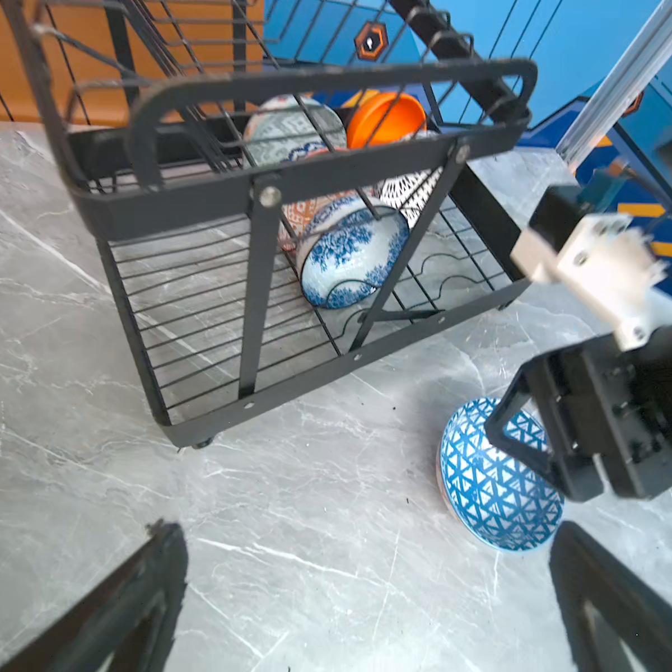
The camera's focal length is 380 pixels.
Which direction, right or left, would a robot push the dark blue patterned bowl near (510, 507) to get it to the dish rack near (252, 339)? left
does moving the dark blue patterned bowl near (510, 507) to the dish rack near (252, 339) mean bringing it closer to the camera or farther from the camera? closer
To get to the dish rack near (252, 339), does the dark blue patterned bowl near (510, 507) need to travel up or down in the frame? up
